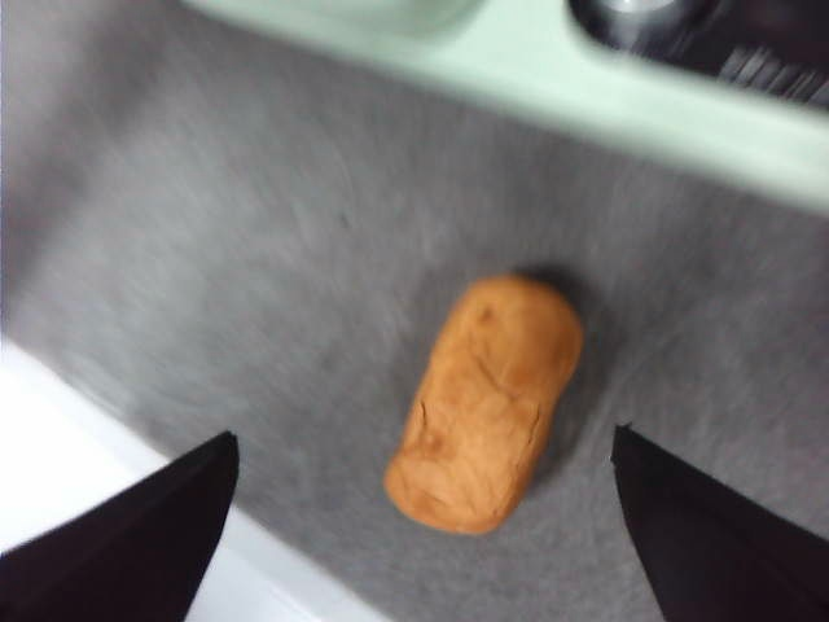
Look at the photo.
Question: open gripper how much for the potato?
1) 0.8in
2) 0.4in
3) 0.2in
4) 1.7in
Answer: 4

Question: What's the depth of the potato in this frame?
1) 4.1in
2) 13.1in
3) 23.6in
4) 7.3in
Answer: 4

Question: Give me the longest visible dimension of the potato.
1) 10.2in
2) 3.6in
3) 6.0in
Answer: 2

